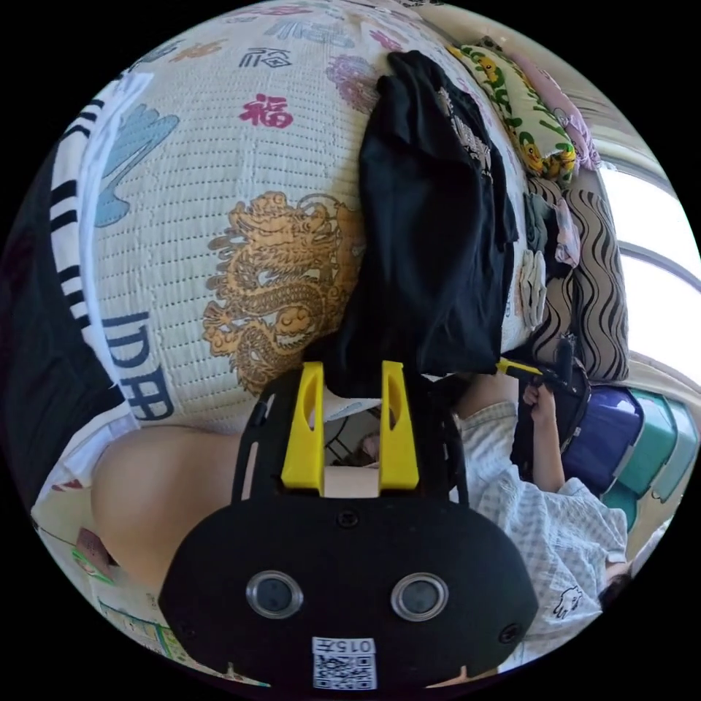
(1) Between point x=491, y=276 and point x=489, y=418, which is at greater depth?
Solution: point x=489, y=418
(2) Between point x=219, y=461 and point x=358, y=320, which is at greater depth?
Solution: point x=358, y=320
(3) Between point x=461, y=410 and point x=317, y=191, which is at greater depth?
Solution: point x=461, y=410
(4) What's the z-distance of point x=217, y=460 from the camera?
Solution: Somewhere near 5.1 inches.
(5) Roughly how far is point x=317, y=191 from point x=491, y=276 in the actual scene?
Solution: 14.4 inches or so.
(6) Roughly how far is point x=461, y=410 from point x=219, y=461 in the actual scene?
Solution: 23.1 inches or so.
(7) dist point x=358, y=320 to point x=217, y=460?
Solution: 6.8 inches or so.
